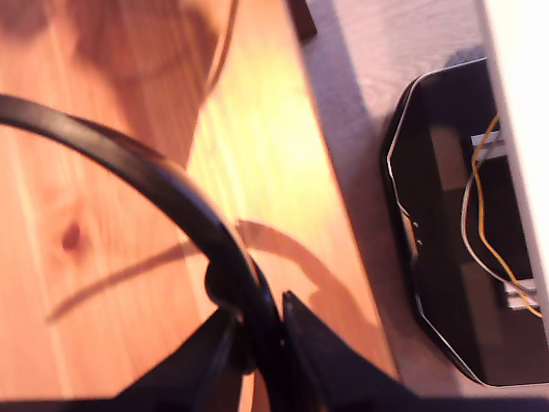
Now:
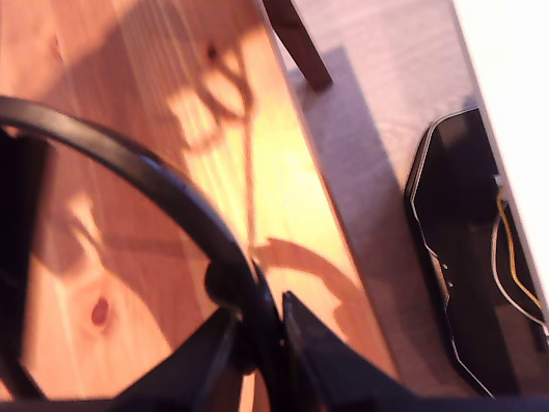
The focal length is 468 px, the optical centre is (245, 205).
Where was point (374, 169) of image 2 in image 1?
[352, 125]
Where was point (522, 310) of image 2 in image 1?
[487, 269]
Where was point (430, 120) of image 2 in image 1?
[411, 78]
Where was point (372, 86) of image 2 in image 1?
[356, 40]
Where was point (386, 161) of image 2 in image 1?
[365, 118]
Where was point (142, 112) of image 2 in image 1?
[122, 24]
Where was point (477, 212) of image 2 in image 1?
[451, 172]
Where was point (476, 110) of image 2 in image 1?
[459, 69]
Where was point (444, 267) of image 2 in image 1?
[415, 225]
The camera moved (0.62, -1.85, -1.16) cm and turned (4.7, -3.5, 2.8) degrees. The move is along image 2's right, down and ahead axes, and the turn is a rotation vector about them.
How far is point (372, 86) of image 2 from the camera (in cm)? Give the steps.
Match in image 1: (356, 40)
Lens distortion: small
With the camera's turn undone = (356, 40) rotated by (-4.7, 3.5, -2.8) degrees = (376, 74)
Parallax in y = 74 - 86 = -12 px
Pixels from centre = 74 - 205 = -131 px
Depth = (focal length * move down - pixels from centre * move ahead) / parallax = (468 * (-1.85) - (-131) * (-1.16)) / (-12) = (-865.8 - 151.96) / (-12) = -1017.76 / (-12) = 84.8 cm
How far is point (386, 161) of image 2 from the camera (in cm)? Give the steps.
Match in image 1: (365, 118)
Lens distortion: small
With the camera's turn undone = (365, 118) rotated by (-4.7, 3.5, -2.8) degrees = (391, 150)
Parallax in y = 150 - 161 = -11 px
Pixels from centre = 150 - 205 = -55 px
Depth = (focal length * move down - pixels from centre * move ahead) / parallax = (468 * (-1.85) - (-55) * (-1.16)) / (-11) = (-865.8 - 63.8) / (-11) = -929.6 / (-11) = 84.5 cm
